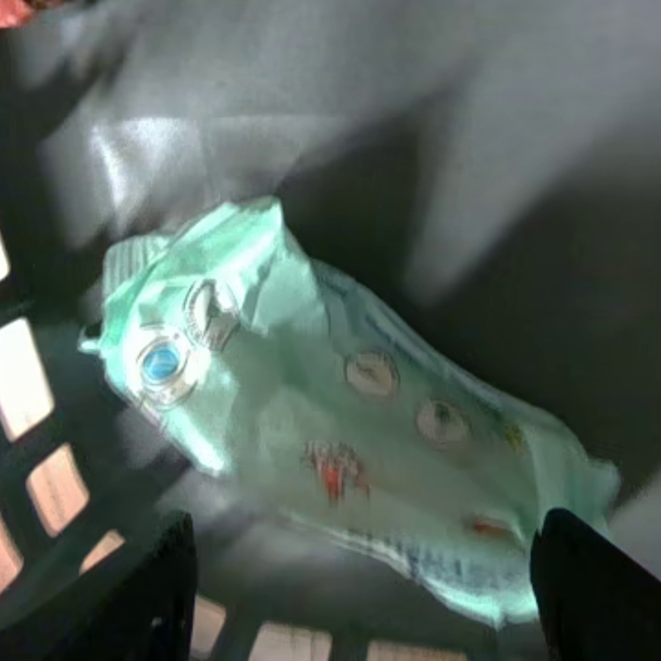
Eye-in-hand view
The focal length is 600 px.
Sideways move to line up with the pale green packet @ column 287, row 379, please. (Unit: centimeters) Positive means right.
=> -1.2
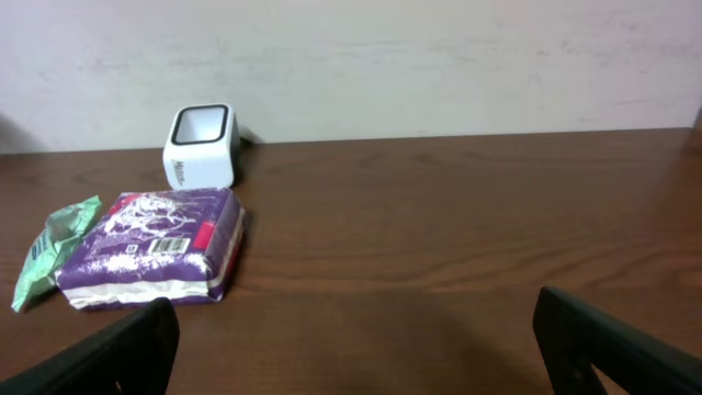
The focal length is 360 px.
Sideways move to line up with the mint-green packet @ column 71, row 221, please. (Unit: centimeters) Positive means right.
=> -28.8
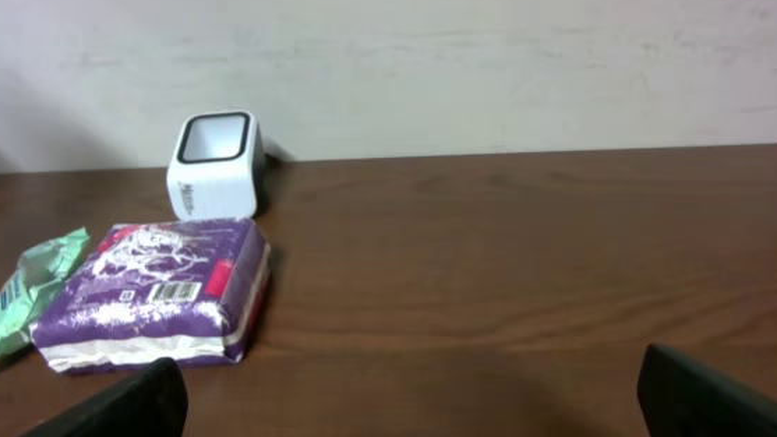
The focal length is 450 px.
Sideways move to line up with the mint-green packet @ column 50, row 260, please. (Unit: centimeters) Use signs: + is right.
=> -28.9
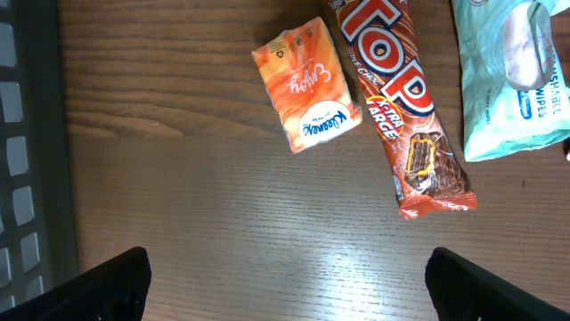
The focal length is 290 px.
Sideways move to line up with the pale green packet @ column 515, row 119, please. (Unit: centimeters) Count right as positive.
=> +13.3
